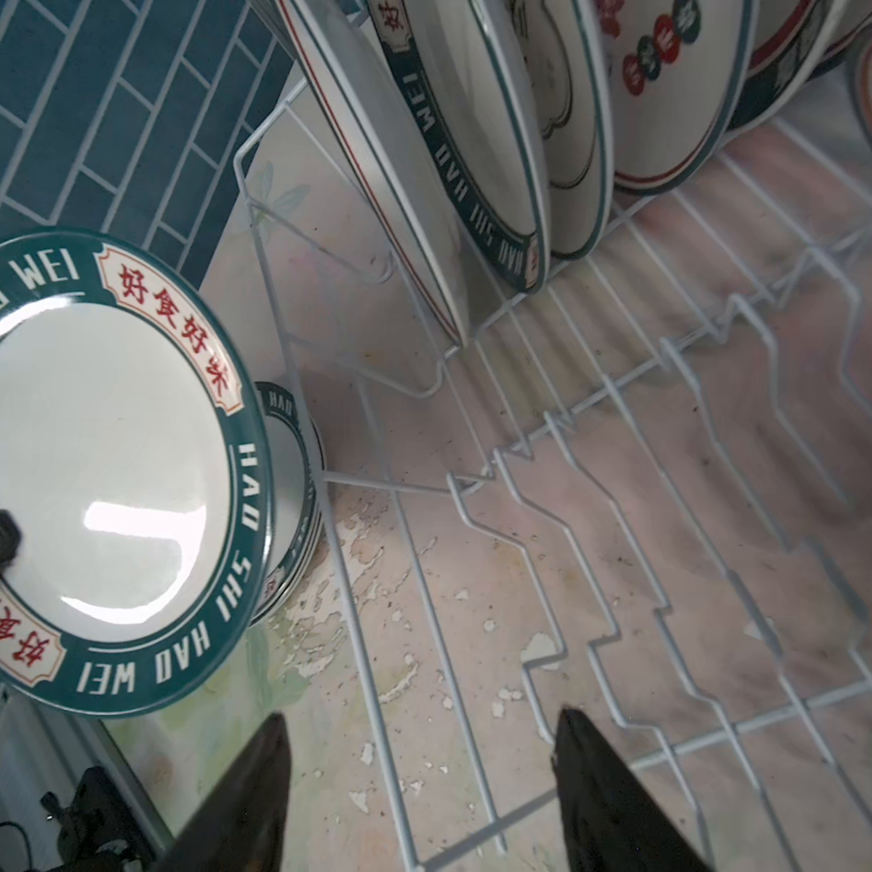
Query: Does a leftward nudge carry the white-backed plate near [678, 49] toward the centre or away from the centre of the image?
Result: Toward the centre
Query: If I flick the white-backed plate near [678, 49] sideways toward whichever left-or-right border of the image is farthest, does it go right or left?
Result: Left
